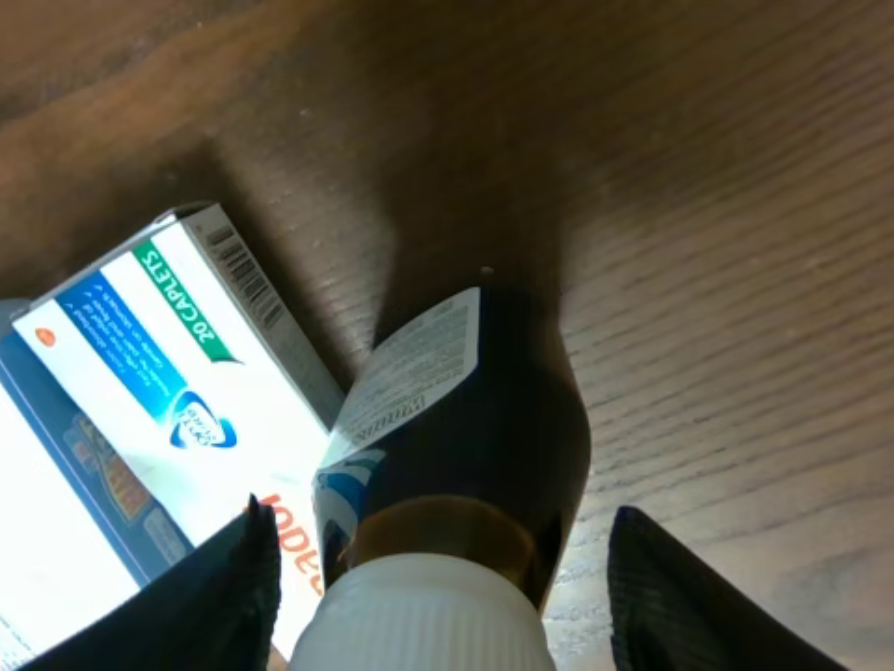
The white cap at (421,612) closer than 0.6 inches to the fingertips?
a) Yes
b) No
b
